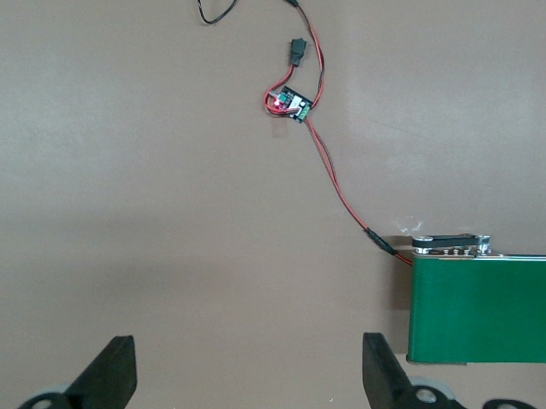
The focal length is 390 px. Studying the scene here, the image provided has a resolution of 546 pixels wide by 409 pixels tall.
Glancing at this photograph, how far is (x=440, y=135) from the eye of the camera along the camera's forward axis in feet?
1.87

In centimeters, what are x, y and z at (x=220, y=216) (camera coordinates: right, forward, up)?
(-7.9, 58.2, -1.9)

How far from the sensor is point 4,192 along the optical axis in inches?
22.53

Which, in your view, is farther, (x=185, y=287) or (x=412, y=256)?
(x=185, y=287)

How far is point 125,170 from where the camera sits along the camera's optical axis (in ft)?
1.88

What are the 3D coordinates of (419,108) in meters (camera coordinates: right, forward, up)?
(0.217, 0.566, 0.143)

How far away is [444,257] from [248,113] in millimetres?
342

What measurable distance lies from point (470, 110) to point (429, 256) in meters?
0.23

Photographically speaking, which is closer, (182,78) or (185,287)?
(182,78)

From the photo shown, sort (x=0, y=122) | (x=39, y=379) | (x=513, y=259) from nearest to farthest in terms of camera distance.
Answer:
(x=513, y=259) → (x=0, y=122) → (x=39, y=379)

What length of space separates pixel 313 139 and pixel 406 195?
164mm

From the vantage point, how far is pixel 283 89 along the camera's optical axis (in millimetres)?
553

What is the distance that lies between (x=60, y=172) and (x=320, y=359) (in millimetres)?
491

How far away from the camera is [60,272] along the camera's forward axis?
588 mm

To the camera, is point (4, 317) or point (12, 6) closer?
point (12, 6)

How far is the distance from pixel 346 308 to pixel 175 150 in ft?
1.17

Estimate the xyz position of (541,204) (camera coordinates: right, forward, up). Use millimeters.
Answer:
(413, 585, 1)

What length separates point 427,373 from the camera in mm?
614

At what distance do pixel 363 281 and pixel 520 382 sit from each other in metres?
0.31

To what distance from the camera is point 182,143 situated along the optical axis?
56.8 cm

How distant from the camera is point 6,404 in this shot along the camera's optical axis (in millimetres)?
609

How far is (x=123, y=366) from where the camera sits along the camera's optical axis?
0.460 feet

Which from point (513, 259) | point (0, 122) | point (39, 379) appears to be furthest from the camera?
point (39, 379)
